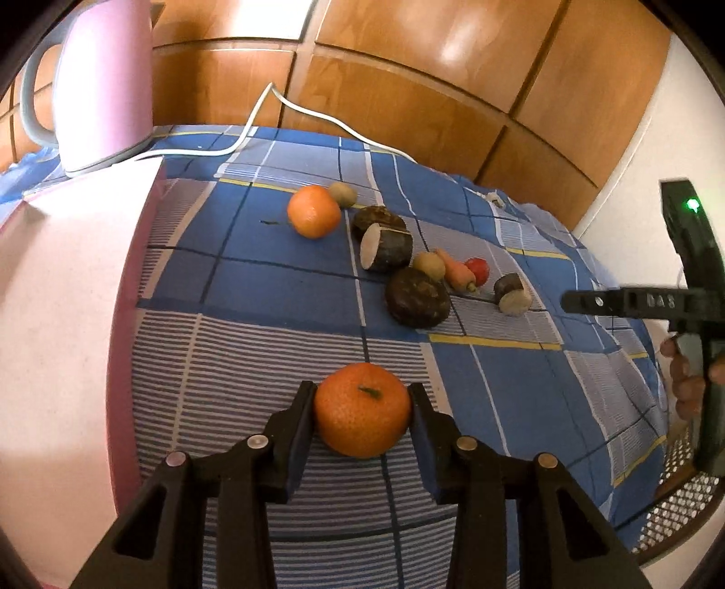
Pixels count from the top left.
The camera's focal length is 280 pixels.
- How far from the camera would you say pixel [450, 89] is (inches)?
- 13.4 in.
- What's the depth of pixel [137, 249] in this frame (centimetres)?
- 12.0 cm.
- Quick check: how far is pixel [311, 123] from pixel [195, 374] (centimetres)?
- 43.4 cm.
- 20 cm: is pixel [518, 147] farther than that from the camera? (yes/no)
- Yes.
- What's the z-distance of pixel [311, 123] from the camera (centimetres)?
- 37.7 cm.
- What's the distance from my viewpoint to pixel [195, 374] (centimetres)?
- 11.3 cm.
